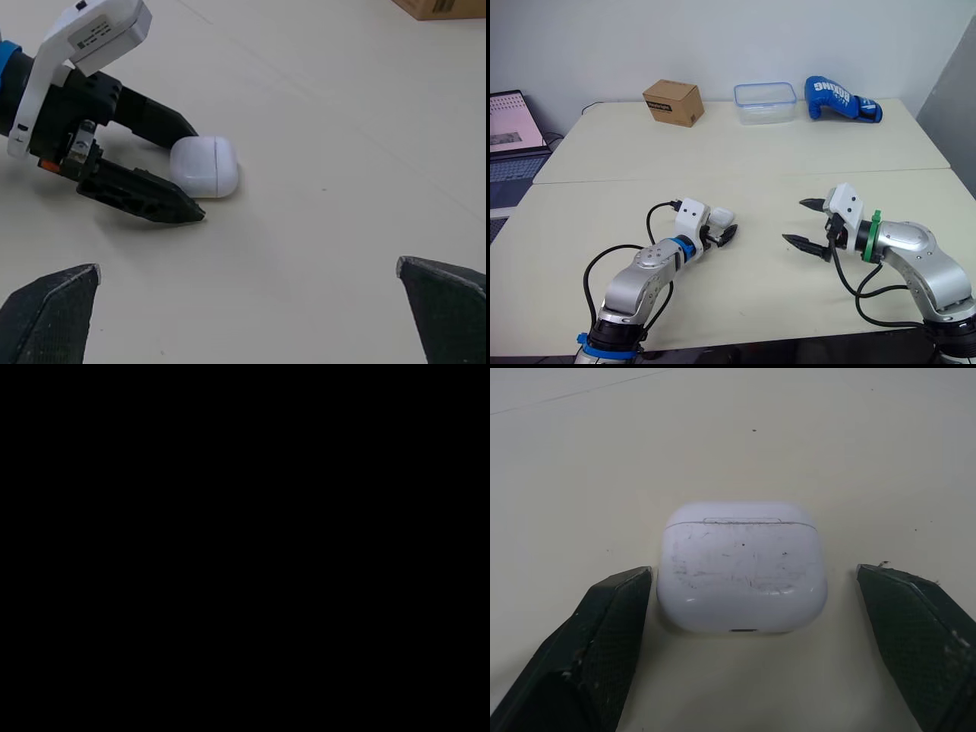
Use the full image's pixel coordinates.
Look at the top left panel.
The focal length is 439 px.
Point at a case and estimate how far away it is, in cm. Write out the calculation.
Location: (206, 165)
Endpoints: (169, 167), (238, 167)
Apparent size = 238 − 169 = 69 px
Actual size ≈ 4.5 cm
Depth = focal length × actual size / apparent size = 439 × 4.5 / 69 = 28.6 cm
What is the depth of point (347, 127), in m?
0.358
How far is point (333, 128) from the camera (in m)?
0.355
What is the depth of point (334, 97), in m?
0.391
